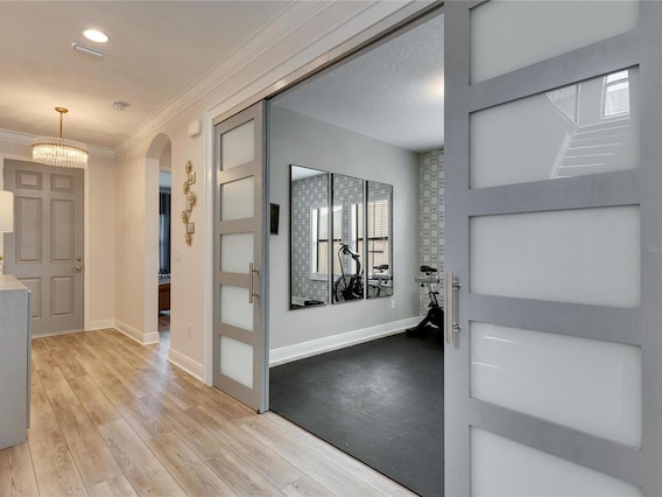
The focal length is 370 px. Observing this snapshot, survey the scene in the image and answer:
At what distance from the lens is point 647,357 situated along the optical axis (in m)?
1.12

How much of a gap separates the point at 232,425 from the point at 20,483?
111 centimetres

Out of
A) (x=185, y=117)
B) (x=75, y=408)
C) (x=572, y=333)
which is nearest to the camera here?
(x=572, y=333)

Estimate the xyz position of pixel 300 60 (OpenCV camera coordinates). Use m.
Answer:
(-0.20, -1.19, 2.34)

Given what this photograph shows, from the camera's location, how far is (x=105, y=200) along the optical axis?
5344mm

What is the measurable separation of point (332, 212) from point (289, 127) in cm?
109

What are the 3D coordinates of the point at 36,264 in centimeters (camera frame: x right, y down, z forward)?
(-399, 21, 486)

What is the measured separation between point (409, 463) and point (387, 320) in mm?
3169

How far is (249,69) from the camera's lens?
2.77 meters

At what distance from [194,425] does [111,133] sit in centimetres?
394

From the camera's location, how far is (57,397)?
2.85m

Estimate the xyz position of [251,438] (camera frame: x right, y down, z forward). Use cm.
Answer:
(-50, 118, 229)

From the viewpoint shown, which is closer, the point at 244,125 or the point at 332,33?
the point at 332,33

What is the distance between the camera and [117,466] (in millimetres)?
1950

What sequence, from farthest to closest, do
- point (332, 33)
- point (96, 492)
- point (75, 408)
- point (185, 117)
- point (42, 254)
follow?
point (42, 254)
point (185, 117)
point (75, 408)
point (332, 33)
point (96, 492)

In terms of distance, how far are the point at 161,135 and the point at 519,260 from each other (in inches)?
158

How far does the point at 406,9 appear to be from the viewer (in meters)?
1.73

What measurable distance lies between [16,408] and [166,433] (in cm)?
89

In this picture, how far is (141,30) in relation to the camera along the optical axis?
251cm

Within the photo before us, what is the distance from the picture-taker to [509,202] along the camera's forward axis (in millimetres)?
1403

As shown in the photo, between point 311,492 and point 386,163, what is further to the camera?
point 386,163

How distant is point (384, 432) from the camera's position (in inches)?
94.5

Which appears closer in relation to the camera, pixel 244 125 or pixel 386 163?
pixel 244 125
